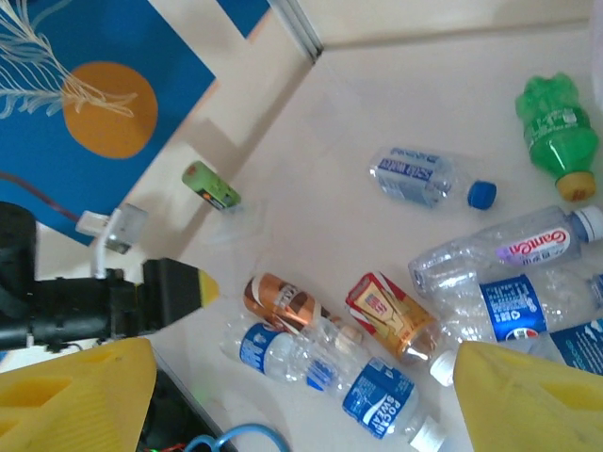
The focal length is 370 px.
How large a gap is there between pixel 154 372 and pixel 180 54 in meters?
0.723

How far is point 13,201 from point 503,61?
778mm

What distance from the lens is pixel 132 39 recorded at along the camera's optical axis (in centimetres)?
62.9

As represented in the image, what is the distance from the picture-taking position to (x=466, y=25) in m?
0.622

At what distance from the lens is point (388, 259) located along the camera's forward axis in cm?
47.6

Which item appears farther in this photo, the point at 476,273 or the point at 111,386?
the point at 476,273

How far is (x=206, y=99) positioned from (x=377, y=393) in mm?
640

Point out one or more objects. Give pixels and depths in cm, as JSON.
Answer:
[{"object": "green bottle", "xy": [556, 127], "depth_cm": 38.1}, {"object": "blue-labelled bottles", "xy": [377, 395], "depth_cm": 33.5}]

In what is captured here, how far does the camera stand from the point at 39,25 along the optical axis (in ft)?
1.779

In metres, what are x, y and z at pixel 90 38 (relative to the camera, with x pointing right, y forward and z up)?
(-0.335, 0.588, 0.302)

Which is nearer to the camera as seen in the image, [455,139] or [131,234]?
[131,234]

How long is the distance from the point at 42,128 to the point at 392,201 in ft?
1.803

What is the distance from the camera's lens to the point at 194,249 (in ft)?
2.340

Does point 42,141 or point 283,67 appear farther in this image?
point 283,67

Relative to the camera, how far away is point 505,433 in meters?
0.073

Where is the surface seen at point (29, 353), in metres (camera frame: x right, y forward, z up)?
(-0.475, 0.644, -0.224)

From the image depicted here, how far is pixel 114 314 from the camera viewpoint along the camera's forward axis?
30.9 centimetres

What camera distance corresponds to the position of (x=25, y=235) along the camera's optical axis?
261mm
